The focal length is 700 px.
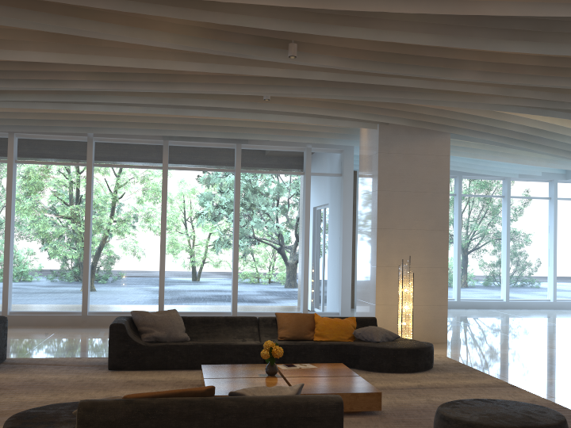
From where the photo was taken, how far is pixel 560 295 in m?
18.9

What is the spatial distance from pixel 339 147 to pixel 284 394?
9.60 meters

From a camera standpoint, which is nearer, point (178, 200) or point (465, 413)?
point (465, 413)

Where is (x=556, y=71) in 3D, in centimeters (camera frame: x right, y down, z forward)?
(312, -164, 799)

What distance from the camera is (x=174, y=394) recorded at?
4521mm

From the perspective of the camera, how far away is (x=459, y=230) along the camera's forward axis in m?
18.3

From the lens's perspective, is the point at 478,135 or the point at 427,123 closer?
the point at 427,123

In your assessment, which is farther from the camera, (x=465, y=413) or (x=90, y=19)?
(x=90, y=19)

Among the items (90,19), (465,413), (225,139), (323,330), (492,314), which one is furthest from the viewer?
(492,314)

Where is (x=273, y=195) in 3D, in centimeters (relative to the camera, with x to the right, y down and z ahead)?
(-24, -37, 1392)

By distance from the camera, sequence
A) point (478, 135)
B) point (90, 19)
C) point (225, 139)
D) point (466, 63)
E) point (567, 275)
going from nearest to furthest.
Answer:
point (90, 19), point (466, 63), point (478, 135), point (225, 139), point (567, 275)

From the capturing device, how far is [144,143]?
13517mm

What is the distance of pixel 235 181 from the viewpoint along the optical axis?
535 inches

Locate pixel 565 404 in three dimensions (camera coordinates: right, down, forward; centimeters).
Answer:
(286, 195, 707)

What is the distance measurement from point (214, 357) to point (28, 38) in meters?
4.20

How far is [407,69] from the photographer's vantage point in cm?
776

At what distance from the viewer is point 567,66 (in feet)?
25.9

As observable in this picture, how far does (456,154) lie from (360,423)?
9391 millimetres

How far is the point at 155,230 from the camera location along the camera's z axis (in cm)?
1356

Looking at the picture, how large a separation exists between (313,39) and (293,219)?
6955 millimetres

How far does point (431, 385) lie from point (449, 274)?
10.9 metres

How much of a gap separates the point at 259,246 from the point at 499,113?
5.18m

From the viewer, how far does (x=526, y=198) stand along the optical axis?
18.8 meters
